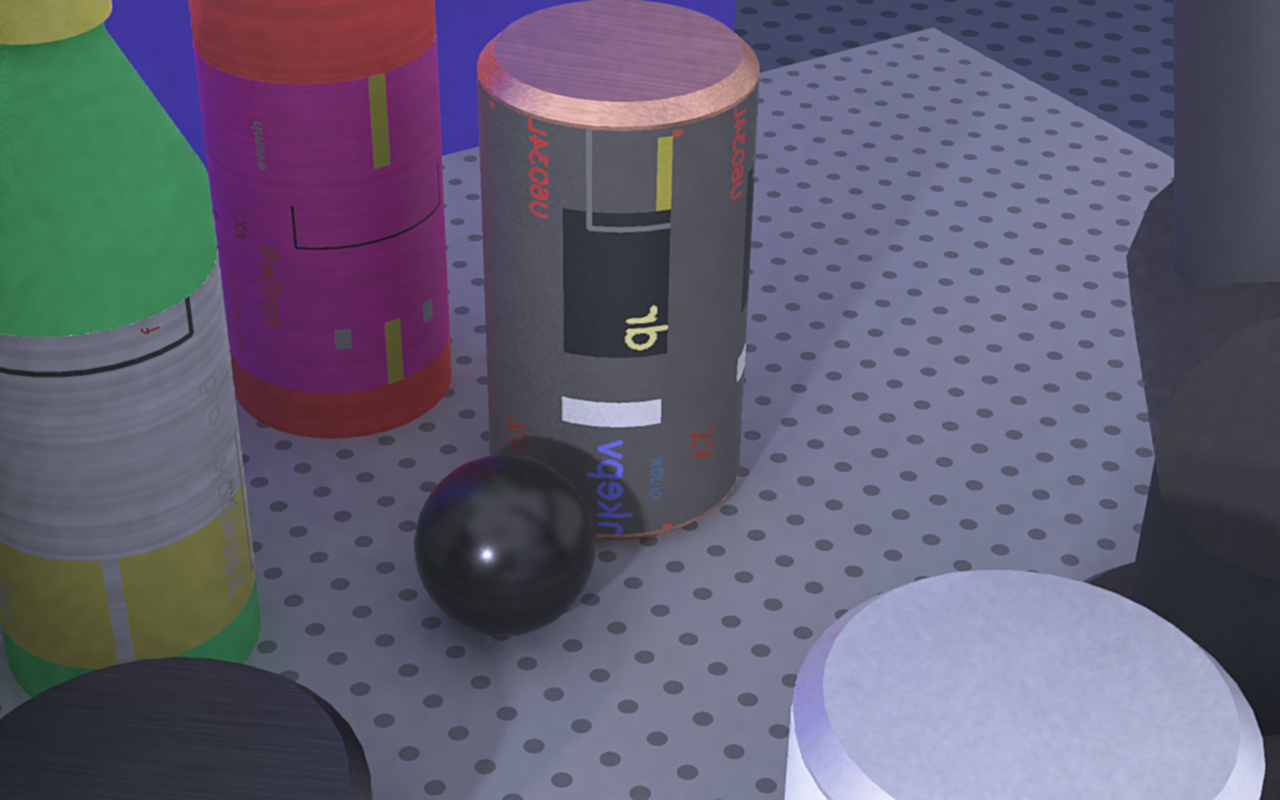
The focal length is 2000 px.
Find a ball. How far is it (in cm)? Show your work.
Pixel: (504, 545)
Edge pixels: (504, 454), (504, 635)
Apparent span = 635 - 454 = 181 px
Real span ≈ 4.2 cm
Depth = focal length · real span / apparent span = 2000 · 4.2 / 181 = 46.4 cm
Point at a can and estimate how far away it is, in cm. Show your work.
Pixel: (619, 253)
Edge pixels: (484, 270), (749, 270)
Apparent span = 749 - 484 = 265 px
Real span ≈ 6.4 cm
Depth = focal length · real span / apparent span = 2000 · 6.4 / 265 = 48.3 cm
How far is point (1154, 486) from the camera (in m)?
0.395
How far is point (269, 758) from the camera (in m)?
0.392
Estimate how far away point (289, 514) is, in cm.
51.5
